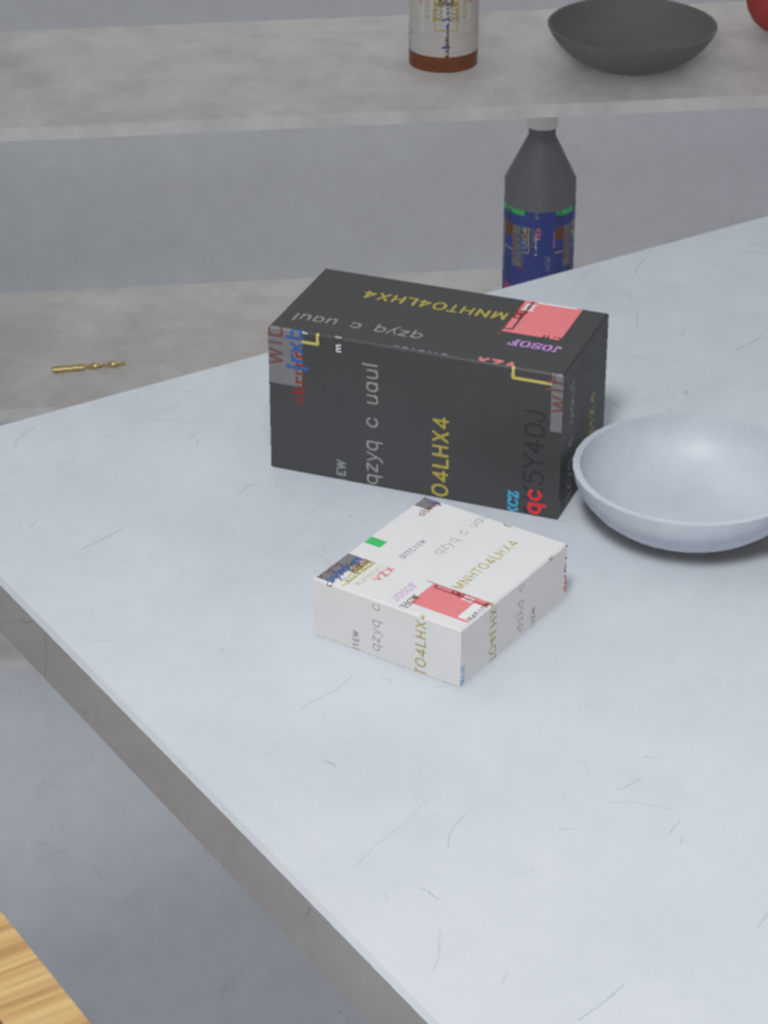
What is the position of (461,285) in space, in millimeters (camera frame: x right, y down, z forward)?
(78, -228, 2580)

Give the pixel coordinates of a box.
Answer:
(436,390)

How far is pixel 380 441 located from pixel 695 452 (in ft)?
0.472

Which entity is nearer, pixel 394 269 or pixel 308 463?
pixel 308 463

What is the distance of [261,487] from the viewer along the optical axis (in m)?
1.162

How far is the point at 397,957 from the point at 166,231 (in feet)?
8.550

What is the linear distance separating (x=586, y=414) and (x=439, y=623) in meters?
0.178

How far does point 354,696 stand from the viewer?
3.328ft

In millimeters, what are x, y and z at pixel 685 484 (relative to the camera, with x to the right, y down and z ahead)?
(136, -12, 1156)

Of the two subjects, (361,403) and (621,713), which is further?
(361,403)

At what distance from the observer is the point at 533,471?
112.8 cm

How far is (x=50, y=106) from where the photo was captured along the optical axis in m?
2.256

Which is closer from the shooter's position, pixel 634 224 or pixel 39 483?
pixel 39 483

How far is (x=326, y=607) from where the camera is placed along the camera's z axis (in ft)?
3.421

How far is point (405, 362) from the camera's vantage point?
1126 millimetres

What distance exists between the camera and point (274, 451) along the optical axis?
46.21 inches

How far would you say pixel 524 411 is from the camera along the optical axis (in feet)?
3.660

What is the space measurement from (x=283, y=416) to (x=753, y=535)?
0.731ft
